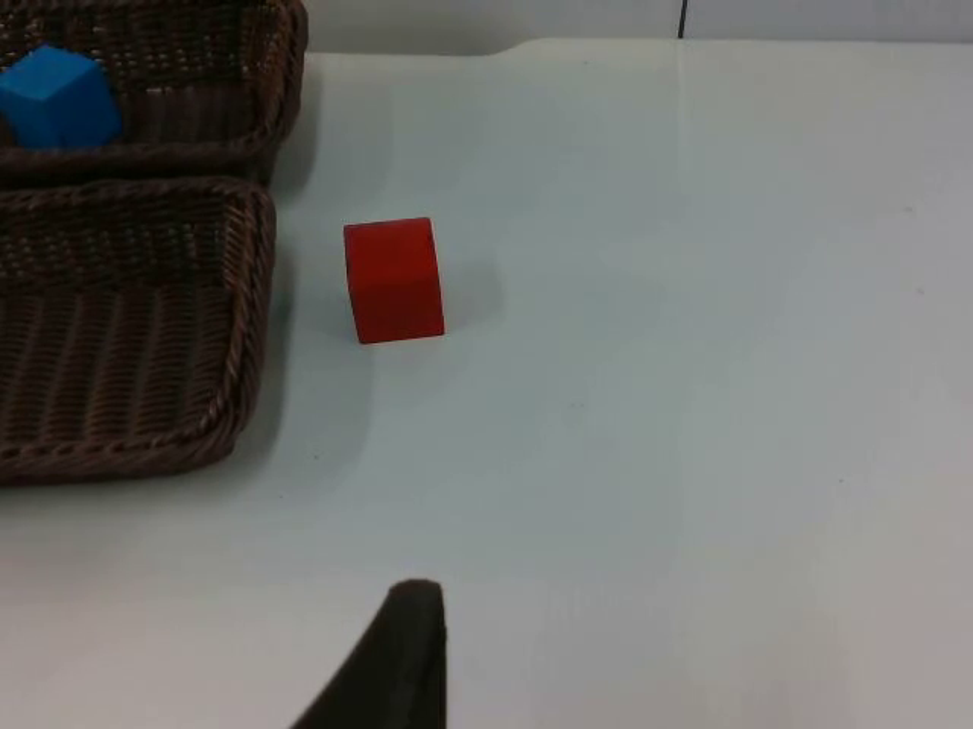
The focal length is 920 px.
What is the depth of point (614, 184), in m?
0.61
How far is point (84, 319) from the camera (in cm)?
52.7
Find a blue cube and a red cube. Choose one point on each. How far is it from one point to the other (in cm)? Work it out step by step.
Blue cube: pixel (55, 94), depth ≈ 57.5 cm
Red cube: pixel (389, 257), depth ≈ 49.8 cm
Gap in the image plane ≈ 24.0 cm
Depth gap = 57.5 - 49.8 = 7.7 cm
Straight-line distance = √(gap in the image plane² + depth gap²) = √(24.0² + 7.7²) = 25.2 cm
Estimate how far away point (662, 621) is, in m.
0.41
